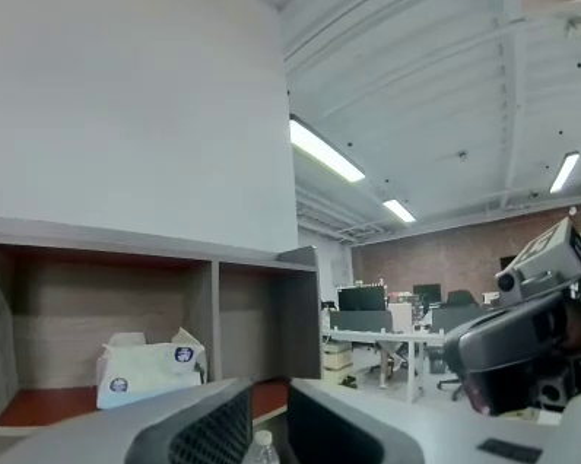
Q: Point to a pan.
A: Not found
